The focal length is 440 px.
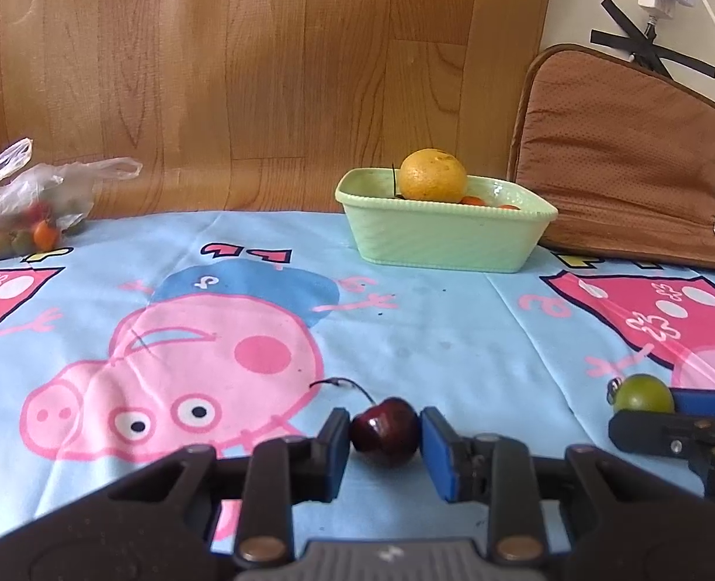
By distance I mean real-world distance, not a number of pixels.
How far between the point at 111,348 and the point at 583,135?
536mm

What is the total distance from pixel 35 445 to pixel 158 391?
70mm

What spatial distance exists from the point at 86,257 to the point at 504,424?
36.8cm

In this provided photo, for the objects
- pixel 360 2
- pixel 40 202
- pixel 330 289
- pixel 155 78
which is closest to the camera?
pixel 330 289

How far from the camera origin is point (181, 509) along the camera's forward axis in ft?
0.213

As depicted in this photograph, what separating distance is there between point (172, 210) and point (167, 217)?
0.140 feet

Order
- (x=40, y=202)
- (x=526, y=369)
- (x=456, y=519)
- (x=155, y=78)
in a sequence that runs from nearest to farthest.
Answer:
(x=456, y=519)
(x=526, y=369)
(x=40, y=202)
(x=155, y=78)

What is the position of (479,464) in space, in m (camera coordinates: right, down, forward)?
(0.029, 0.042, 0.097)

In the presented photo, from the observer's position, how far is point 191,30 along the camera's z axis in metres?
0.413

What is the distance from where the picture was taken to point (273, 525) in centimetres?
6.4

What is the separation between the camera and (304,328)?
25.0cm

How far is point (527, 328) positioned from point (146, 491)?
0.235 metres

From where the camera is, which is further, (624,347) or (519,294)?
(519,294)

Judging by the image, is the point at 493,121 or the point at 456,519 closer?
the point at 456,519

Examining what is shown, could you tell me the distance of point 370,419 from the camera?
14.1cm

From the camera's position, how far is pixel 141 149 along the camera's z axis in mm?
485

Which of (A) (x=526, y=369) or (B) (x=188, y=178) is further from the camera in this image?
(B) (x=188, y=178)

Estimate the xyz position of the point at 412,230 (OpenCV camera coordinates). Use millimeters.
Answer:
(39, -44, 313)

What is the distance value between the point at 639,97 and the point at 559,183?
172mm

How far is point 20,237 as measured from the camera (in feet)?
1.164

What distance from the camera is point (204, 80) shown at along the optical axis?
17.51 inches

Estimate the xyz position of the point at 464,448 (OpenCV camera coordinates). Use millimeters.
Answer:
(27, 40, 104)

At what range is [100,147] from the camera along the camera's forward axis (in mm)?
477
